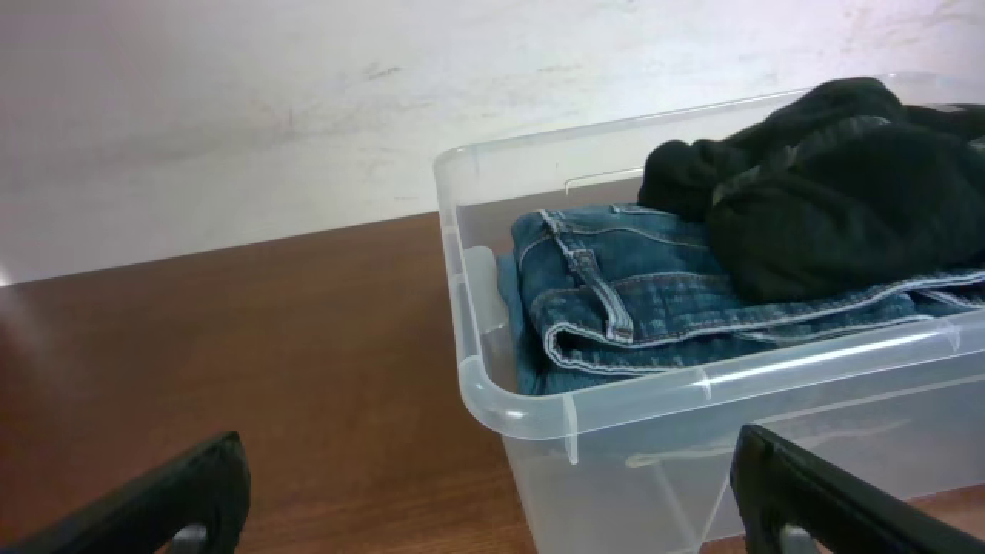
- I need the approach-axis distance from the fingertips to the container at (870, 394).
- 8.5 cm.
- For a straight-on approach to the black garment at (836, 194), what lateral and vertical repositioning does the gripper need first?
- Right: 15.7 cm, up: 0.7 cm.
- Distance the end effector must still advance to draw level with the denim at (627, 308)?
- 13.4 cm.
